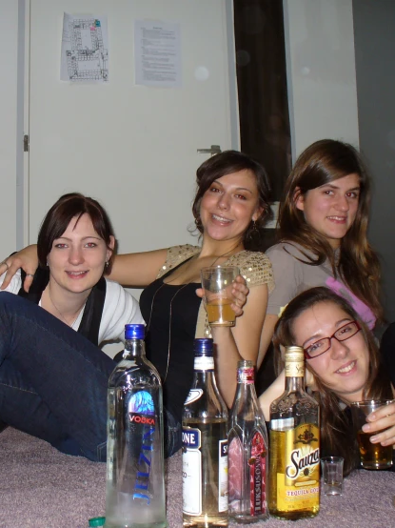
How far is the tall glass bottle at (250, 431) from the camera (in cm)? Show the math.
Edges: (248, 361), (248, 523)
Physical span ≈ 29.4 cm
Span in pixels = 523 − 361 = 162 px
Focal length ≈ 580 px
Distance = focal length × physical span / span in pixels = 580 × 29.4 / 162 = 105.3 cm
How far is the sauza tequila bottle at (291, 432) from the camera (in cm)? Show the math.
Edges: (294, 345), (293, 520)
Physical span ≈ 32.6 cm
Span in pixels = √((294 − 293)² + (520 − 345)²) = 175 px
Distance = focal length × physical span / span in pixels = 580 × 32.6 / 175 = 108.0 cm
